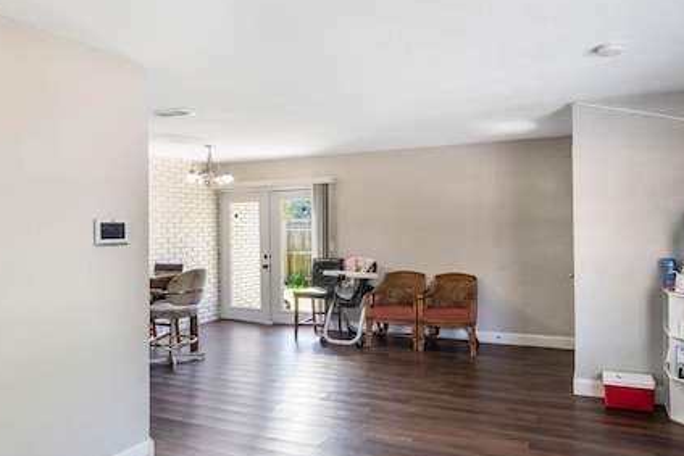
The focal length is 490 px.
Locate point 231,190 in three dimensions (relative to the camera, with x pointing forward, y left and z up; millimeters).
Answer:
(7935, 1745, 590)

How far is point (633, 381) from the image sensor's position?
3694 mm

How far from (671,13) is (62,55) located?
10.3 feet

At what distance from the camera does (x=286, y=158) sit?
7.44 metres

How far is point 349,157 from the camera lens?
7.01 m

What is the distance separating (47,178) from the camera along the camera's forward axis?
2.62 meters

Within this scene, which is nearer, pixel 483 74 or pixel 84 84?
pixel 84 84

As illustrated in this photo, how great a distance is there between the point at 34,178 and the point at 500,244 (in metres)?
4.99

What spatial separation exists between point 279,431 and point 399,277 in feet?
11.1

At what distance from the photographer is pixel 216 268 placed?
8.01 metres

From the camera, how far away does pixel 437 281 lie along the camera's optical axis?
6.31m

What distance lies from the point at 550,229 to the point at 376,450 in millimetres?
3795

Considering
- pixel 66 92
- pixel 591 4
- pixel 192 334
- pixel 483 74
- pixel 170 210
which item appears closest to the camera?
pixel 591 4

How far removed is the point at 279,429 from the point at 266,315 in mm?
4173

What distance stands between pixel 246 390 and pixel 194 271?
1707 millimetres

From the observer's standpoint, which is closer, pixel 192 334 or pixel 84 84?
pixel 84 84

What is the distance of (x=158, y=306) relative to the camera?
212 inches

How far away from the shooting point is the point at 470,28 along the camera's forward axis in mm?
2568

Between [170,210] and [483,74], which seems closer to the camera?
[483,74]

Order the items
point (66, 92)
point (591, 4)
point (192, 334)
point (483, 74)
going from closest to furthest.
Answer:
point (591, 4) → point (66, 92) → point (483, 74) → point (192, 334)

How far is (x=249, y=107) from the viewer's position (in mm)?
4259

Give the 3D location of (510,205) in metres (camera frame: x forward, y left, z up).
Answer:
(6.01, -2.09, 0.28)

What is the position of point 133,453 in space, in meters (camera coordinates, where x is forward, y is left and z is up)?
(3.00, 1.25, -1.35)
